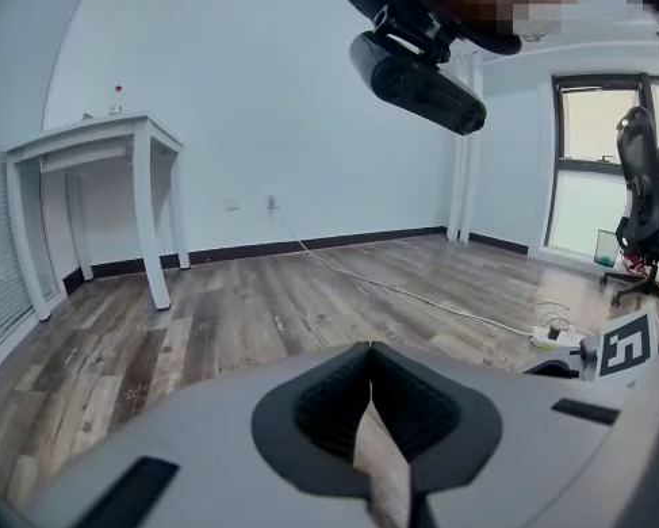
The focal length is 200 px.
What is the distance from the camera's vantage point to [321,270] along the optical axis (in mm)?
1196

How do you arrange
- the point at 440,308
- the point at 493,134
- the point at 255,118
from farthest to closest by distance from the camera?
the point at 493,134 → the point at 255,118 → the point at 440,308

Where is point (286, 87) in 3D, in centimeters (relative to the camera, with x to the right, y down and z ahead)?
(-34.6, -117.6, 110.2)

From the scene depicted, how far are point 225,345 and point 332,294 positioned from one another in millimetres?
474

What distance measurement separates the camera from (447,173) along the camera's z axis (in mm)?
1913

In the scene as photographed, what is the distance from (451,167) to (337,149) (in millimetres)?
1455

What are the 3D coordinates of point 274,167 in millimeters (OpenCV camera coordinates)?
(-390, -638, 1285)

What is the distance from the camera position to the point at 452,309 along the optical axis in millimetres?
748

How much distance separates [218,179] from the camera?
1185 millimetres

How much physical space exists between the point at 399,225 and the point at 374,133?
0.888 m

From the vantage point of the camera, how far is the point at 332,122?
1.303 metres

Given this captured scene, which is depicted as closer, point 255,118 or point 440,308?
point 440,308

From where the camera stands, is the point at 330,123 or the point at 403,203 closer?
the point at 330,123

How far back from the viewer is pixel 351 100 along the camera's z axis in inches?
50.60

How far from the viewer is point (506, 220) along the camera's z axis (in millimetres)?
1425

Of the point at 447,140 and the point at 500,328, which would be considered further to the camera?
the point at 447,140

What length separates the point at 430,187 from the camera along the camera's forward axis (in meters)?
1.877

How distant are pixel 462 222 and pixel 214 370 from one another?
217.5cm

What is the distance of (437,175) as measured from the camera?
6.117 ft

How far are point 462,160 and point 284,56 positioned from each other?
179.2cm

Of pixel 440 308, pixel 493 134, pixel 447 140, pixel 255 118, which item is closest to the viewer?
pixel 440 308

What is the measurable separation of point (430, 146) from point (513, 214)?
1.071 meters

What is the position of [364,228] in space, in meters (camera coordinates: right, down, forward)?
(0.301, -0.310, 1.727)
